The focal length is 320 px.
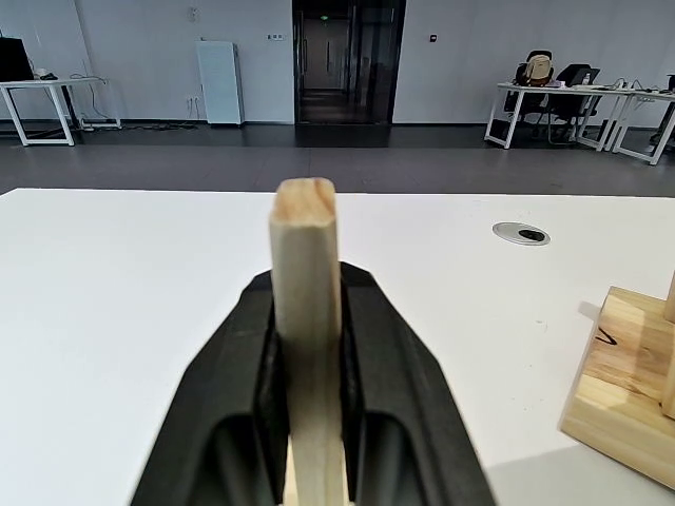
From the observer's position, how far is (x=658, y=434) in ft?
0.461

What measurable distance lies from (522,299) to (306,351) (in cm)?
24.8

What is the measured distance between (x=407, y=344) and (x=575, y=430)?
0.158 m

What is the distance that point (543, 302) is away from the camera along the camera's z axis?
256 millimetres

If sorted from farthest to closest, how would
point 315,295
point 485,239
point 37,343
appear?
point 485,239 → point 37,343 → point 315,295

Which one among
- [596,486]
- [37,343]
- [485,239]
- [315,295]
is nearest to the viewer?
[315,295]

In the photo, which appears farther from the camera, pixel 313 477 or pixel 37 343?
pixel 37 343

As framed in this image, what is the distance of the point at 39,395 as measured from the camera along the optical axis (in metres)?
0.177

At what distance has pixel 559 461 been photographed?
151 mm

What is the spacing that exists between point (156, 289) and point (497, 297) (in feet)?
0.901

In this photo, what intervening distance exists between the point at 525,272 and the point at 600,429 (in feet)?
0.535

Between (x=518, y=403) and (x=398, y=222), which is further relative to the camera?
(x=398, y=222)

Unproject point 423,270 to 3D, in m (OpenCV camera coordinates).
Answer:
(0.083, 0.006, 0.288)

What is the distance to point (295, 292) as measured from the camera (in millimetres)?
63

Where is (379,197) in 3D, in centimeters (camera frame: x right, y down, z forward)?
(6.3, -8.9, 42.8)

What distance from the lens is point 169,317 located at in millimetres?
232

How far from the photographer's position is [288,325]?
0.065 m

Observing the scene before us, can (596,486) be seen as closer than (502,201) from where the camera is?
Yes

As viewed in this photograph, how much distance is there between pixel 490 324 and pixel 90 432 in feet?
0.823

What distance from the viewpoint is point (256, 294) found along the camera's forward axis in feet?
0.250

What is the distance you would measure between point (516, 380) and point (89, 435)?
0.763 ft

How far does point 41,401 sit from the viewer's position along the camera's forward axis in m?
0.175

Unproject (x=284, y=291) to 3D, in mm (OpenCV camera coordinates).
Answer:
(-9, 5, 63)
